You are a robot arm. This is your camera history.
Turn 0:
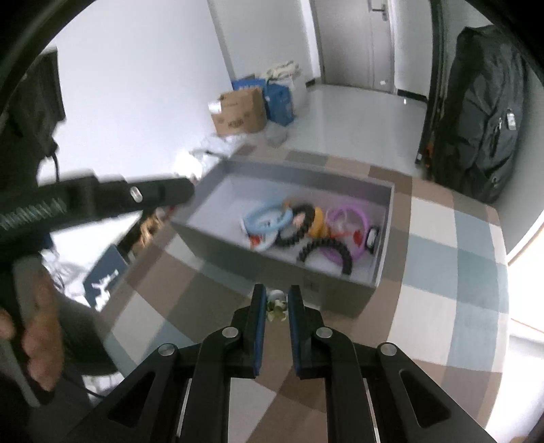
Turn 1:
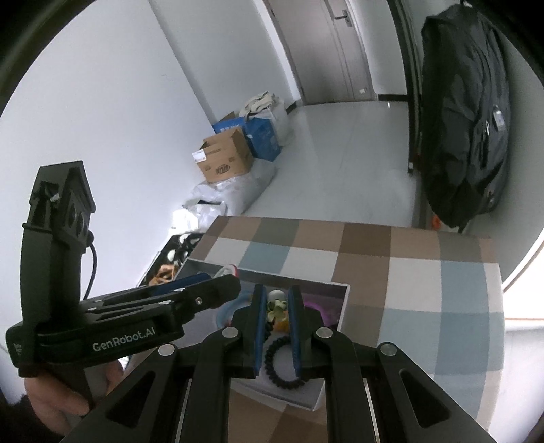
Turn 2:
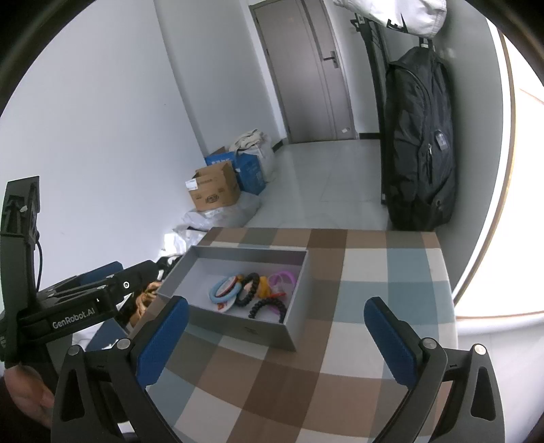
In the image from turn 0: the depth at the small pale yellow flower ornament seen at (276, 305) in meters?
0.114
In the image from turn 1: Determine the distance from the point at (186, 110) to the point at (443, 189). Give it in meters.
1.256
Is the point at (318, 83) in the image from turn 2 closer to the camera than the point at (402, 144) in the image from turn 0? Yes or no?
No.
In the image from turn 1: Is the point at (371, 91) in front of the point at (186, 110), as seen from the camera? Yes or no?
No.
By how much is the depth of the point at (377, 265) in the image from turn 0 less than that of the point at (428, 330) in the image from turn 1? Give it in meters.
0.025
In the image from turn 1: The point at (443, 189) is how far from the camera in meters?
0.318
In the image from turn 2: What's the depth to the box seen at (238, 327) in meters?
0.204
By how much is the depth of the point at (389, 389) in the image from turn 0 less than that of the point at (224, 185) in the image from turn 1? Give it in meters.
1.038
